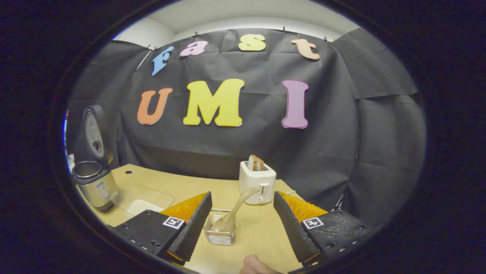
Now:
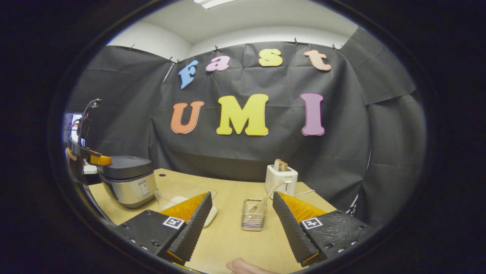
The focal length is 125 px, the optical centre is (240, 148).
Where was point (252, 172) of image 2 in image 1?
[223, 169]
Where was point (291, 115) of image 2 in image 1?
[270, 104]
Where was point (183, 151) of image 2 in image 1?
[149, 145]
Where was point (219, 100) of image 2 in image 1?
[188, 86]
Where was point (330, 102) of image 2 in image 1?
[315, 92]
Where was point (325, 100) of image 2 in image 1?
[310, 89]
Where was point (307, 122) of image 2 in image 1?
[288, 112]
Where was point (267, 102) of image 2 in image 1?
[243, 88]
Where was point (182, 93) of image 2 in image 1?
[152, 80]
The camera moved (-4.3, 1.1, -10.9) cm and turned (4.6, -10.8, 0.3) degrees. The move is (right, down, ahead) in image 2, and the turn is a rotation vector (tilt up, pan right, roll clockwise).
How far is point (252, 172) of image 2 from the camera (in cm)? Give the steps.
In image 1: (223, 169)
Lens distortion: small
Without the rotation = (223, 169) rotated by (-4.6, 10.8, -0.3) degrees = (247, 179)
Parallax in y = 179 - 172 = 7 px, too small to triangulate
Depth by eye: about 79.6 cm
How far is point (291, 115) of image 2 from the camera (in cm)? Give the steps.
In image 1: (270, 104)
Lens distortion: too large to triangulate
Depth by eye: about 71.2 cm
